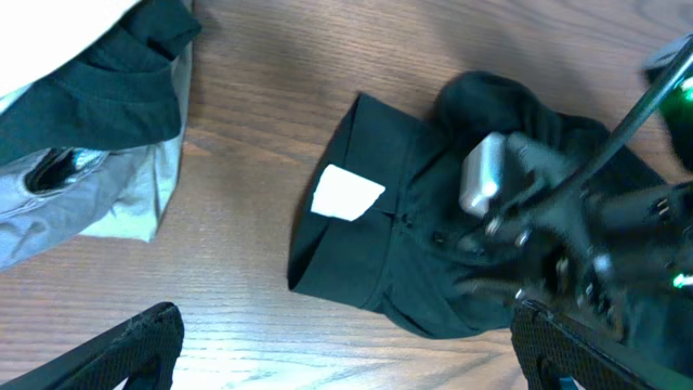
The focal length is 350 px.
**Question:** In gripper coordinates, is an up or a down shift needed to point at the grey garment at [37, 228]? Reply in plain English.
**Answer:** For pointing at the grey garment at [37, 228], the required vertical shift in the gripper's frame is down.

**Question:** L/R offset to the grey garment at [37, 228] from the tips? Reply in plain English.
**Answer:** In the left-right direction, the grey garment at [37, 228] is displaced from the claw by 18.7 cm to the left.

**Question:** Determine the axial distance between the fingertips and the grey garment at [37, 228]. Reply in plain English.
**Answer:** Moving straight along its axis, the tool tip reaches the level of the grey garment at [37, 228] after 10.8 cm.

